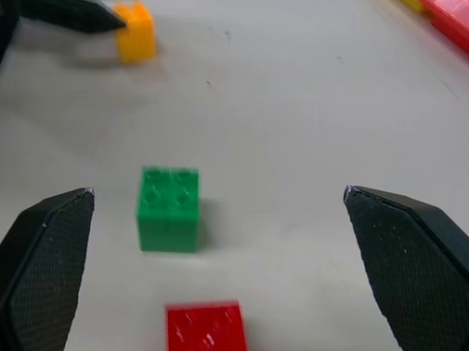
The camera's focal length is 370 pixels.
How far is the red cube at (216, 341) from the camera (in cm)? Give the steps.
True span ≈ 3.1 cm
Edges: (166, 343), (246, 341)
Apparent span = √((246 - 166)² + (343 - 341)²) = 80 px
Depth = focal length · true span / apparent span = 370 · 3.1 / 80 = 14.3 cm
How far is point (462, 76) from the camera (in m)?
0.332
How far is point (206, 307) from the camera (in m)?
0.148
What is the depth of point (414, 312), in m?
0.073
